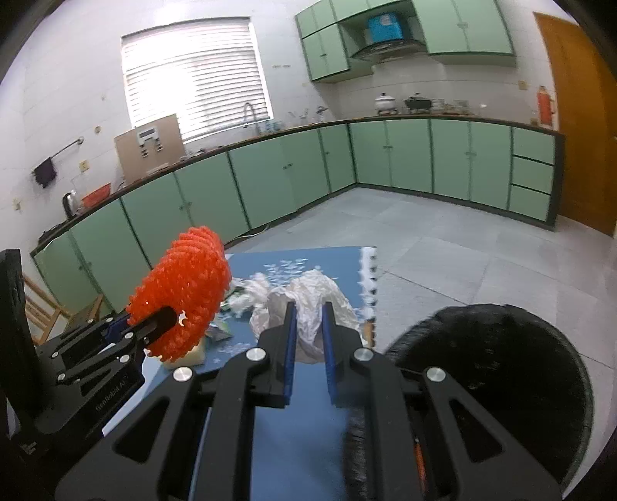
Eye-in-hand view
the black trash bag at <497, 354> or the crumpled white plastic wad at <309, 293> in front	crumpled white plastic wad
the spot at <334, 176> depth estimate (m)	2.32
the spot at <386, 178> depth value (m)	2.22
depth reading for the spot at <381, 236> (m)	1.55
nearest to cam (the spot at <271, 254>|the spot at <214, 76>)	spot at <271, 254>
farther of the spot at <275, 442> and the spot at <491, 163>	spot at <491, 163>
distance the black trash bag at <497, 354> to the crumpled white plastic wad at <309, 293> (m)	0.34
